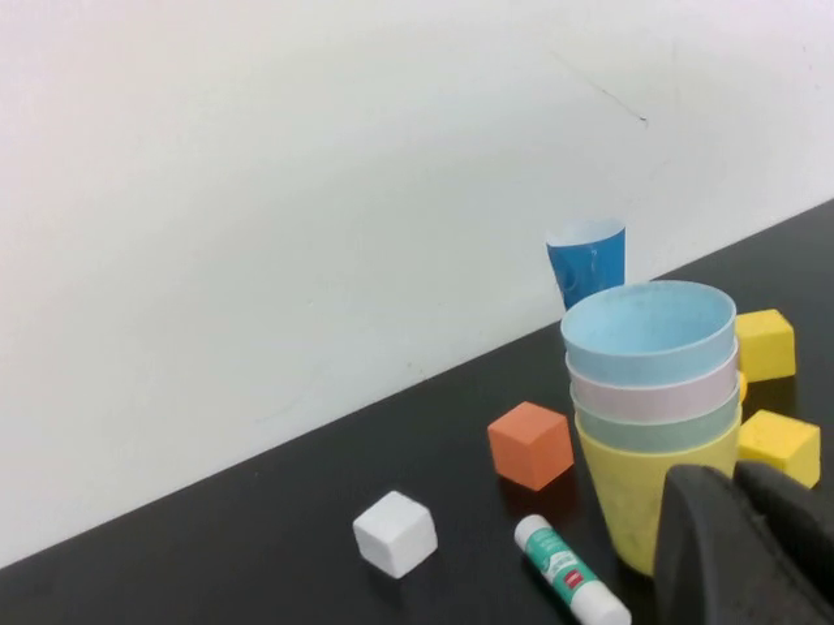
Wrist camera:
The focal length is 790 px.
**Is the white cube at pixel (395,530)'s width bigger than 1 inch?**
Yes.

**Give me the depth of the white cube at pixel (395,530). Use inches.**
17.7 inches.

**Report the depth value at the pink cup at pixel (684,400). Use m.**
0.349 metres.

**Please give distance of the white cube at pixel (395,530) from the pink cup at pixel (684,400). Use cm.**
18.6 centimetres.

